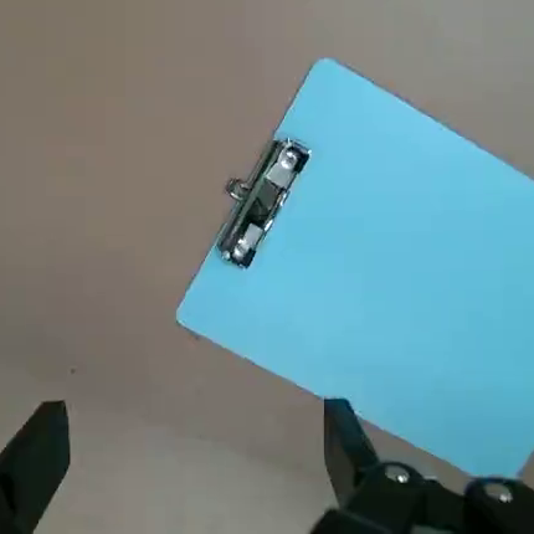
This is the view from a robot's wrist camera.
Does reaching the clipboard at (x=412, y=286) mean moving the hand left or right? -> Right.
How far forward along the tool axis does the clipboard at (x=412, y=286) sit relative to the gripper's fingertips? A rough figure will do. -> 21cm.
